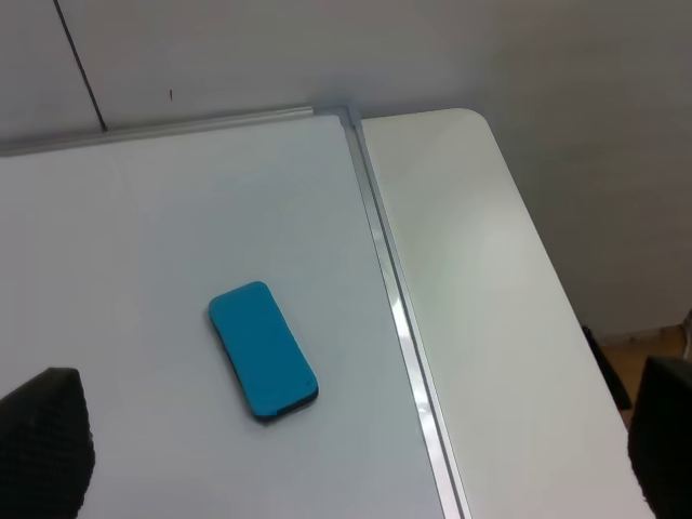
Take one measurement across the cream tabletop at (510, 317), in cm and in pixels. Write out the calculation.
Real size ≈ 12.6 cm
Edge pixels: (423, 344), (568, 301)
Size in the image = √((568 − 423)² + (344 − 301)²) = 151 px
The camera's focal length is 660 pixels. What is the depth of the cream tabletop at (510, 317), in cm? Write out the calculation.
Distance = focal length × real size / size in the image = 660 × 12.6 / 151 = 55.1 cm
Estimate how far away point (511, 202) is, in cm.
61.5
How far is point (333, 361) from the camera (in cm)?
51.8
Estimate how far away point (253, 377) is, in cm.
48.5
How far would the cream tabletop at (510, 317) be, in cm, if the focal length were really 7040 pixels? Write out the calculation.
Distance = focal length × real size / size in the image = 7040 × 12.6 / 151 = 587.4 cm
